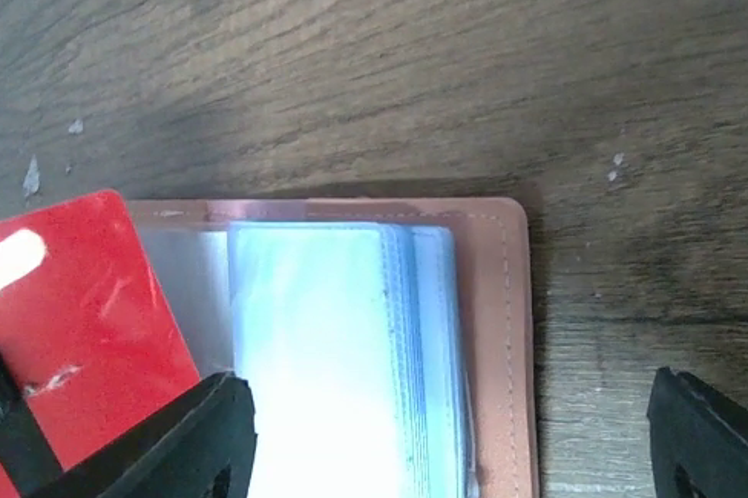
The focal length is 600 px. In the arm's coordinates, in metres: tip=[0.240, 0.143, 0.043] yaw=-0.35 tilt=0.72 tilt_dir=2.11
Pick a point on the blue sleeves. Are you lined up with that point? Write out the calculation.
Blue sleeves: pixel (339, 394)
Where the gripper would land if it went straight down: (528, 366)
Error right in the image: about -0.043 m
Error up in the image: about -0.011 m
Image right, in the arm's axes = (cos(yaw), sin(yaw)) = (cos(-0.35), sin(-0.35)) = (0.939, -0.343)
Image up, in the arm's axes = (-sin(yaw), cos(yaw)) = (0.343, 0.939)
Move = error right * image right + error up * image up = -0.043 * (0.939, -0.343) + (-0.011) * (0.343, 0.939) = (-0.044, 0.004) m
Target = tip + move = (0.240, 0.143) + (-0.044, 0.004) = (0.196, 0.147) m
Distance to move = sqrt((-0.044)^2 + 0.004^2) = 0.044 m
Lined up (within 0.02 m)? 0.044 >= 0.02, so no
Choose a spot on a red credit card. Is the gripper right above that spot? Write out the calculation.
Red credit card: pixel (78, 316)
Where the gripper would land if it went straight down: (528, 366)
Error right in the image: about -0.095 m
Error up in the image: about 0.005 m
Image right, in the arm's axes = (cos(yaw), sin(yaw)) = (cos(-0.35), sin(-0.35)) = (0.939, -0.343)
Image up, in the arm's axes = (-sin(yaw), cos(yaw)) = (0.343, 0.939)
Move = error right * image right + error up * image up = -0.095 * (0.939, -0.343) + 0.005 * (0.343, 0.939) = (-0.087, 0.037) m
Target = tip + move = (0.240, 0.143) + (-0.087, 0.037) = (0.153, 0.180) m
Distance to move = sqrt((-0.087)^2 + 0.037^2) = 0.095 m
Lined up (within 0.02 m)? 0.095 >= 0.02, so no
